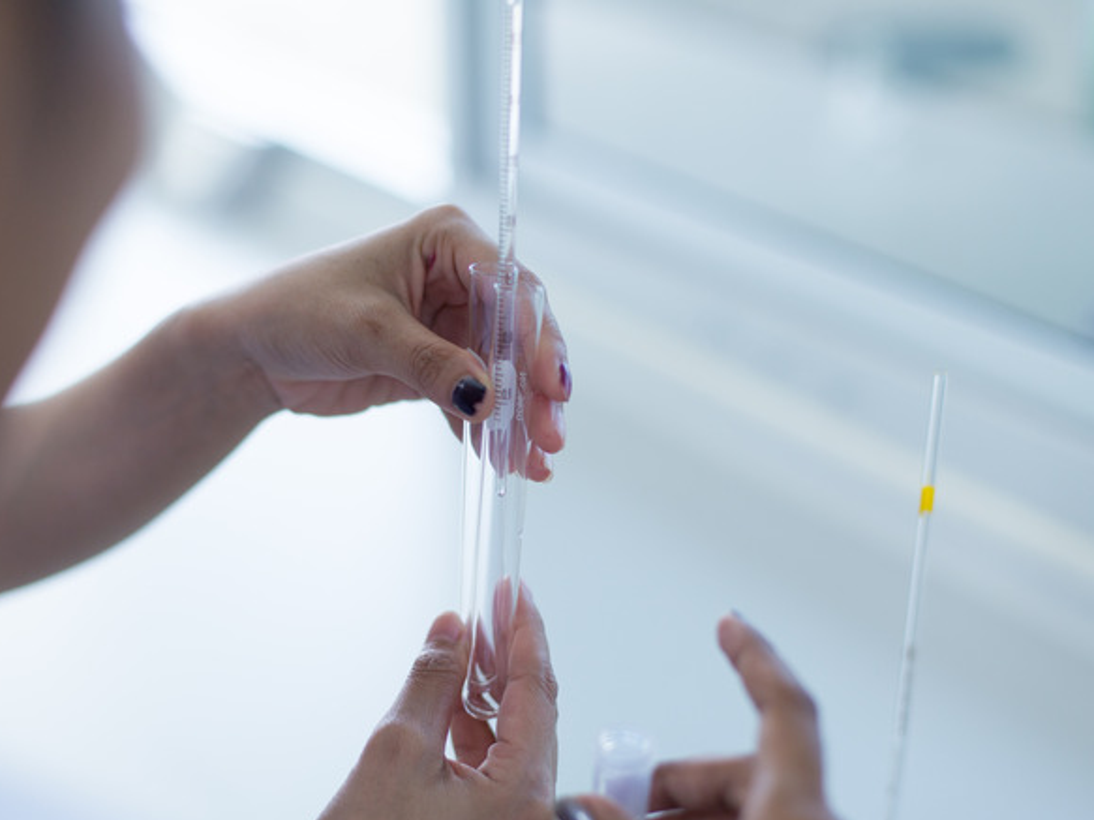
Along the camera's viewing axis, the glass pipette at column 912, row 618 is 73 cm out.
In this image, the depth of the glass test tube at column 498, row 477 is roughly 76 cm.
The z-distance from the camera to point column 173, row 652 is 93 cm.
The camera's distance to point column 261, row 393 comes out to 85 cm.
The range from the camera to point column 184, row 408 is 85 cm.
Looking through the camera, point column 122, row 631 is about 95 cm away.
